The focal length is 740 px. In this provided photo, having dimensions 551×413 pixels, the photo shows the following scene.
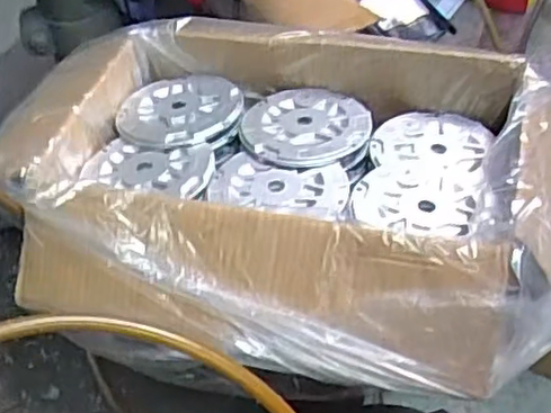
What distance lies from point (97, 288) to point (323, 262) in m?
0.215

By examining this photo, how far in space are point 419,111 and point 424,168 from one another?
9.4cm

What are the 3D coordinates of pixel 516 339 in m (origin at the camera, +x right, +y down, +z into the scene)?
(0.189, 0.104, 0.573)

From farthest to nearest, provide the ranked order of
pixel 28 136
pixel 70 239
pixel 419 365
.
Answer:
pixel 28 136
pixel 70 239
pixel 419 365

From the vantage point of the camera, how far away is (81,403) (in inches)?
29.73

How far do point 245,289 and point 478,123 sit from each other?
12.74 inches

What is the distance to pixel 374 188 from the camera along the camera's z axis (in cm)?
68.4

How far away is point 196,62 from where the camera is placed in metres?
0.841

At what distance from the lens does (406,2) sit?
1120mm

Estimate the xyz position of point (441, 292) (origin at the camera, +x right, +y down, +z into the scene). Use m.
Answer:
(0.130, 0.067, 0.575)

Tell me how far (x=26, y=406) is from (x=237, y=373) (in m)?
0.385

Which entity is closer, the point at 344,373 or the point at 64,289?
the point at 344,373

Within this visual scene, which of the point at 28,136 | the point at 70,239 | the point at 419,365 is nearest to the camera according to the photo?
the point at 419,365

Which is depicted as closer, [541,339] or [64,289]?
[541,339]

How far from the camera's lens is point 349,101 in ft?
2.594

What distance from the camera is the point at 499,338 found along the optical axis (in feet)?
1.862

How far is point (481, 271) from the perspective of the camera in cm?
56.5

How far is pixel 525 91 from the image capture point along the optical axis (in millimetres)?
690

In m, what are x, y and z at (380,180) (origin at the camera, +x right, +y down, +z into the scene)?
(0.099, -0.025, 0.694)

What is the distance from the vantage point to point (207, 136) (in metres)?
0.758

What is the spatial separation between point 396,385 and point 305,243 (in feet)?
0.441

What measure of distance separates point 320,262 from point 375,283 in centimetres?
4.8

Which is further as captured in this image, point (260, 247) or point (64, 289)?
point (64, 289)
